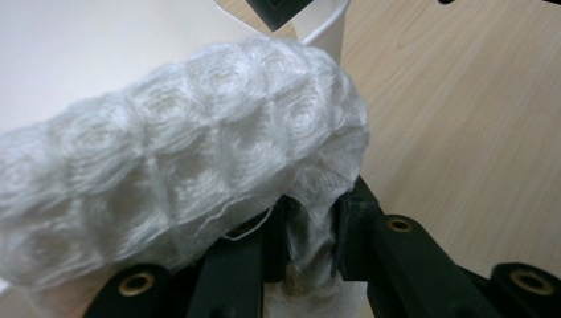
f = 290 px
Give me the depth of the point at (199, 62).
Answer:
66 mm from the camera.
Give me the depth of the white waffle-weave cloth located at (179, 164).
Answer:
60 mm from the camera.
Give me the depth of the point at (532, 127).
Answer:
224 mm from the camera.
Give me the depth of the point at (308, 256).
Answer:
82 mm from the camera.
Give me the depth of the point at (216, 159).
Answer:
62 mm from the camera.
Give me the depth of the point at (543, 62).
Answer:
251 mm from the camera.
